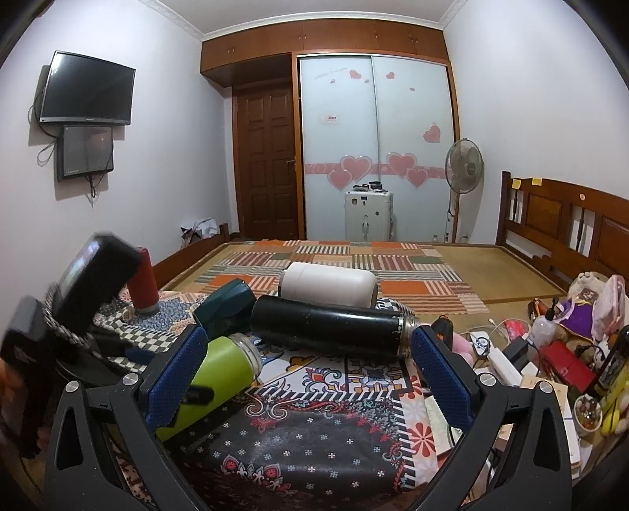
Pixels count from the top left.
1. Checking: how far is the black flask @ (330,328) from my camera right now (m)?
0.27 meters
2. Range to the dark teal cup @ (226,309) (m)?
0.32 meters
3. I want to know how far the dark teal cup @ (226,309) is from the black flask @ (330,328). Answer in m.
0.15 meters
